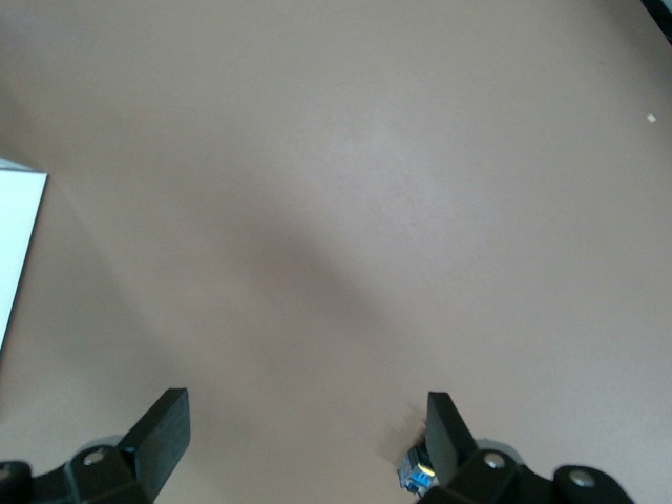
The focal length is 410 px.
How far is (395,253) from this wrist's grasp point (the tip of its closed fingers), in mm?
314

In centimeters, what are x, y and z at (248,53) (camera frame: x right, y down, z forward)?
(-9.7, -21.5, 43.3)

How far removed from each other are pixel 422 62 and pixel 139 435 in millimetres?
431

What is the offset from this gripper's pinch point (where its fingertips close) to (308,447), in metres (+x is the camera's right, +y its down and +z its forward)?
(-0.027, 0.181, 0.338)

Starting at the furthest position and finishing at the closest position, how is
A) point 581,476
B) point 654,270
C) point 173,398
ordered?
point 654,270 → point 173,398 → point 581,476

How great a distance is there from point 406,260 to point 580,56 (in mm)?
284

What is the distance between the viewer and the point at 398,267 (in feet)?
1.525

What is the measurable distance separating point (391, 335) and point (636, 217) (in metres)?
0.306

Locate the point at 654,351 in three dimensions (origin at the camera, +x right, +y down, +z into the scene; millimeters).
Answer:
(372, 115, 474)

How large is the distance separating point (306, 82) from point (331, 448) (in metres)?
0.432

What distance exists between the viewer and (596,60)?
42.7 centimetres

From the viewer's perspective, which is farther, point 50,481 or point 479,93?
point 479,93

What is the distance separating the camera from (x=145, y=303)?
0.477 meters

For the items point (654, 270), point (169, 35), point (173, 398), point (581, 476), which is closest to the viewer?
point (581, 476)

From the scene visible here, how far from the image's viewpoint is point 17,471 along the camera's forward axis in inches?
4.20

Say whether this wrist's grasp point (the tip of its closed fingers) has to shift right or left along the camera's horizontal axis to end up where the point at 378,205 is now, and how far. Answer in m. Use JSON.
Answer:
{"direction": "right", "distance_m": 0.055}

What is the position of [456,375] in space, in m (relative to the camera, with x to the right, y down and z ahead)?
(0.140, 0.145, 0.483)

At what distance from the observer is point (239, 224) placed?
1.511 feet

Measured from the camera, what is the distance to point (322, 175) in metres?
0.451

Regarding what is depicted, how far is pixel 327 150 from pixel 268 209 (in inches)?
3.64

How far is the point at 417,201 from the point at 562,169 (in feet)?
0.533

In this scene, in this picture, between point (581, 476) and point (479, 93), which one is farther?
point (479, 93)

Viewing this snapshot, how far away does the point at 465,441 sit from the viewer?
11.5 cm

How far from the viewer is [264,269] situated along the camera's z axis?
46.8 centimetres

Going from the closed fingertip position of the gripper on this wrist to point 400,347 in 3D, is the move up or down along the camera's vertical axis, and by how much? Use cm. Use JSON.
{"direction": "down", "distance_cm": 5.0}

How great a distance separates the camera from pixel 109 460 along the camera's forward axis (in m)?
0.108
